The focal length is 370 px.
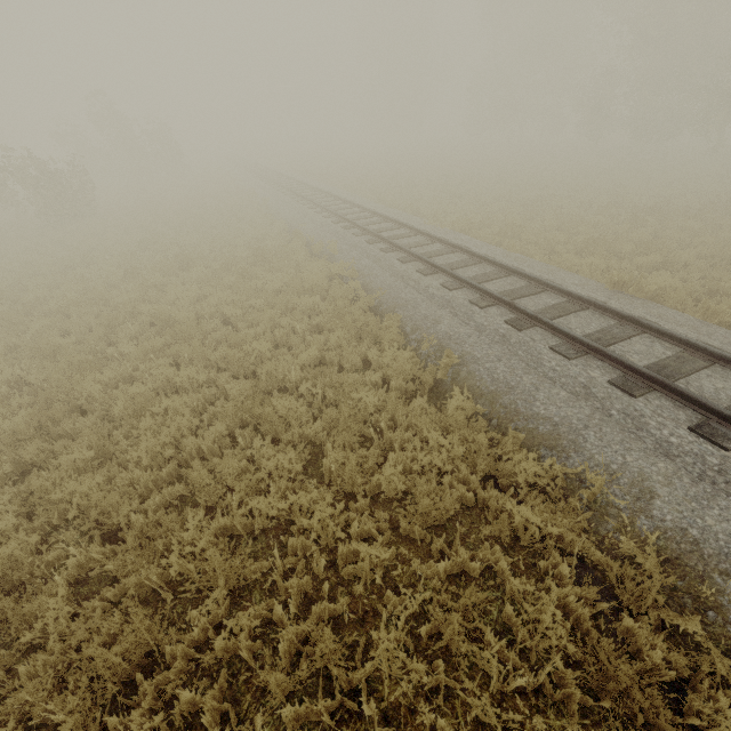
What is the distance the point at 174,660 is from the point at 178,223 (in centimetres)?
1997

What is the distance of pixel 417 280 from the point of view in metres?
10.2

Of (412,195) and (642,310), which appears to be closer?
(642,310)

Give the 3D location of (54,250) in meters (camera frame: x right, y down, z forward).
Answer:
(-13.68, -5.04, 16.06)

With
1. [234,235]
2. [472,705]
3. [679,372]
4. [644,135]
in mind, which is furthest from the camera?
[644,135]

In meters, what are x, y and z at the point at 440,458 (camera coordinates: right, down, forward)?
(1.07, 1.33, 5.20)

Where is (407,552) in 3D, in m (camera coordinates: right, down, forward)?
(0.52, 2.33, 4.56)

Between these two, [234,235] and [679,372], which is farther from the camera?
[234,235]

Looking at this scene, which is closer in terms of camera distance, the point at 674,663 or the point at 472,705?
the point at 472,705

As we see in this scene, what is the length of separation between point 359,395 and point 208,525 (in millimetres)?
3009

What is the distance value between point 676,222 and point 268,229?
16943 mm

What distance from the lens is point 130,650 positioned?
11.8 ft

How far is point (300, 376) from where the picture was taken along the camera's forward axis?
294 inches

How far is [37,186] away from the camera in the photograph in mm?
18703

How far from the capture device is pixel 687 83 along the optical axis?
25375 mm

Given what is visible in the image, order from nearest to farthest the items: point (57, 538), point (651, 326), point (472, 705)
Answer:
point (472, 705) → point (57, 538) → point (651, 326)

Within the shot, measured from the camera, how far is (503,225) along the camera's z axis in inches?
611

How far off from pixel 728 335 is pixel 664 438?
414cm

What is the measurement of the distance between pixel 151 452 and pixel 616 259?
533 inches

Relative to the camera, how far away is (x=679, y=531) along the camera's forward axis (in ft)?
13.6

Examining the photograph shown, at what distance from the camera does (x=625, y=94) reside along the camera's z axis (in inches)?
1161
